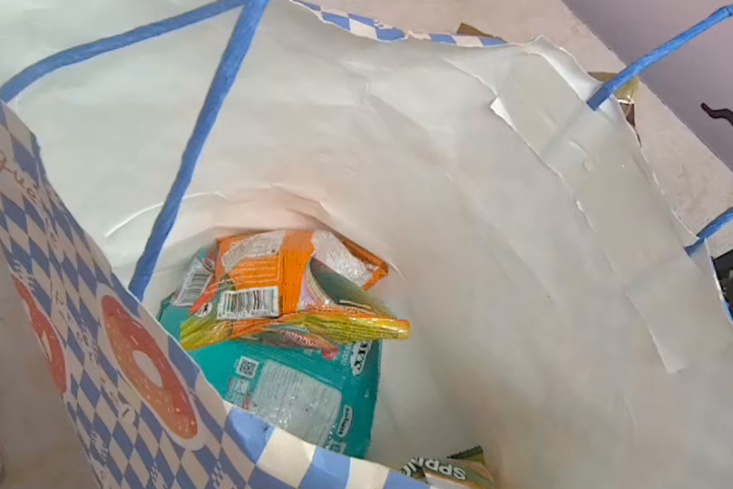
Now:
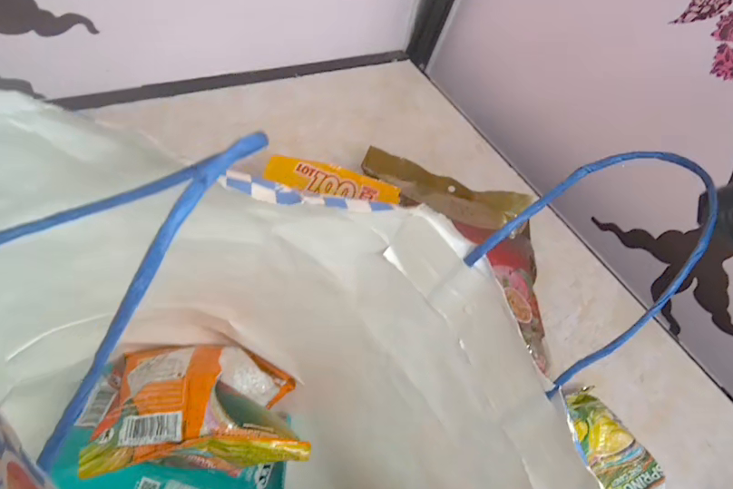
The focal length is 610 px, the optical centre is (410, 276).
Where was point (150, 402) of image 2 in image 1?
[245, 277]
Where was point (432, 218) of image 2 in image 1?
[549, 55]
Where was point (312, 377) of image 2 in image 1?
[406, 261]
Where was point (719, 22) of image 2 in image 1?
out of view
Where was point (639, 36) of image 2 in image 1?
out of view
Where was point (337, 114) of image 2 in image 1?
out of view
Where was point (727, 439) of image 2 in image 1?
out of view
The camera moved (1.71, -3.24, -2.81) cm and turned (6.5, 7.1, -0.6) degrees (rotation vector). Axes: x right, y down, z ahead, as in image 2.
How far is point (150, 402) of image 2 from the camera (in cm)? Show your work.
Match in image 1: (245, 277)
Lens distortion: small, but non-square pixels can throw off triangulation
Depth ≈ 36.8 cm
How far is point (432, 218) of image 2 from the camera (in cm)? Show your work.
Match in image 1: (549, 55)
Lens distortion: small, but non-square pixels can throw off triangulation
Depth ≈ 33.8 cm
